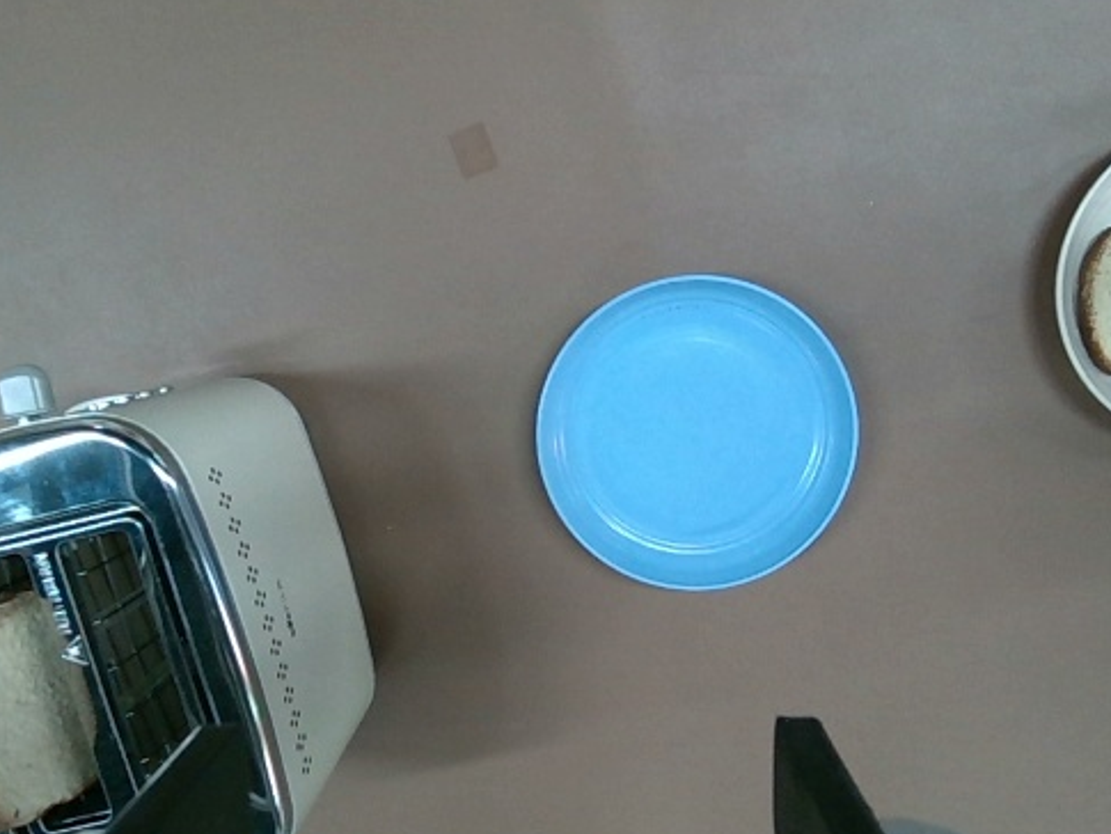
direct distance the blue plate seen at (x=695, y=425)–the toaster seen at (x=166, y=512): 31 centimetres
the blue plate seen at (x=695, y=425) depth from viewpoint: 56 centimetres
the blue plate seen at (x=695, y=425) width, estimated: 20 centimetres
